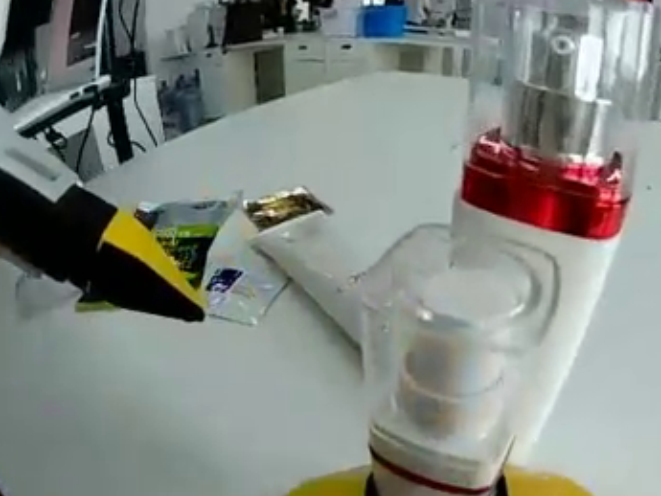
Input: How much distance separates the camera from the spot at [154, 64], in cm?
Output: 360.6
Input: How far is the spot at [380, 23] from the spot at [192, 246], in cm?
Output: 271.8
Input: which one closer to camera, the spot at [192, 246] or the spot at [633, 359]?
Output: spot at [633, 359]
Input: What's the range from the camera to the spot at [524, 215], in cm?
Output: 7.4
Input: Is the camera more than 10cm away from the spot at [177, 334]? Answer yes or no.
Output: yes
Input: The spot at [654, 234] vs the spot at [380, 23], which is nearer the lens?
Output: spot at [654, 234]
